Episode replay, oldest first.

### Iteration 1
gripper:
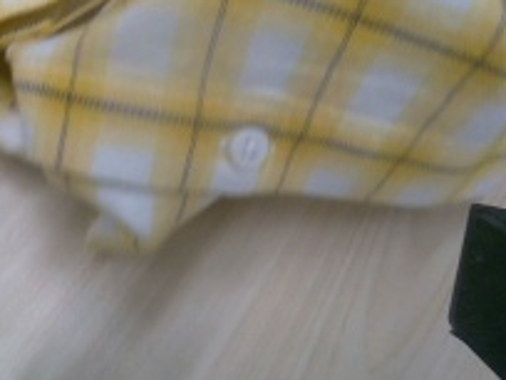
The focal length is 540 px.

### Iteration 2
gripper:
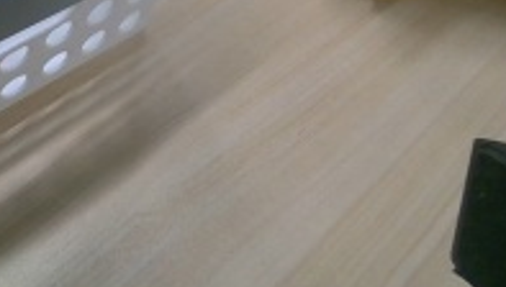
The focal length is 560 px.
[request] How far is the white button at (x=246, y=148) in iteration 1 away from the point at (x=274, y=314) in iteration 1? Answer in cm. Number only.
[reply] 5.7
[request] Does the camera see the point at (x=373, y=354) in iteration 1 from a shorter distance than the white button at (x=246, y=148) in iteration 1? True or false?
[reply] false
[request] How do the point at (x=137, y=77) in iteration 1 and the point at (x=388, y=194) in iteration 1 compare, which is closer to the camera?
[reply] point at (x=137, y=77) in iteration 1
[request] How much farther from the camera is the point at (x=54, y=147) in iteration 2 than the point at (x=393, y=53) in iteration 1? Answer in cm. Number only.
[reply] 3.2
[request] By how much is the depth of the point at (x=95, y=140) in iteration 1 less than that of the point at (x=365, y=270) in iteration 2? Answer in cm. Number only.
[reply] 6.2
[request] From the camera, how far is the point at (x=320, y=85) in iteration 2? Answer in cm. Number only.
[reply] 20.4
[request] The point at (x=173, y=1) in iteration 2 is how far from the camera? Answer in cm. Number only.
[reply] 20.0
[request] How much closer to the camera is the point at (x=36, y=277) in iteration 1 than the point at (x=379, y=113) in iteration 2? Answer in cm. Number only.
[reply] 6.3
